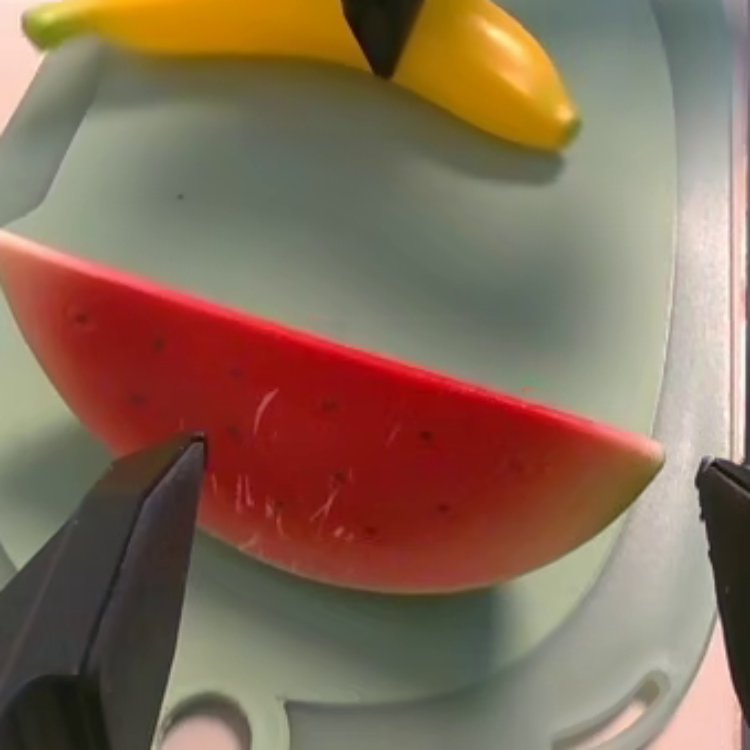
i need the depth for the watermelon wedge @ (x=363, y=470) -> approx. 14.7 cm
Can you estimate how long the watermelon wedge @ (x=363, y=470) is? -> approx. 10.5 cm
